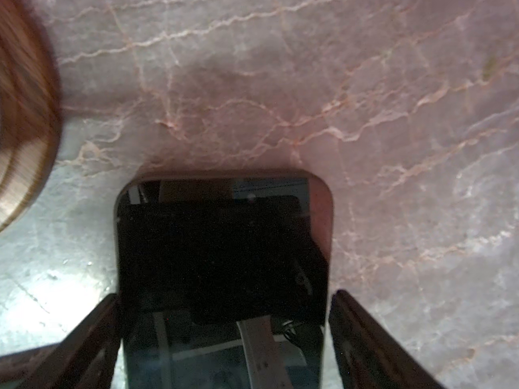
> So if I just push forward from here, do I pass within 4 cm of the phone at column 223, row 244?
Yes
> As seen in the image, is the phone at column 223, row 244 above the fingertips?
Yes
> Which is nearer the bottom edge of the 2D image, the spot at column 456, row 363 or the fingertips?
The spot at column 456, row 363
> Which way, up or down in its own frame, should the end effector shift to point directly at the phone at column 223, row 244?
Up
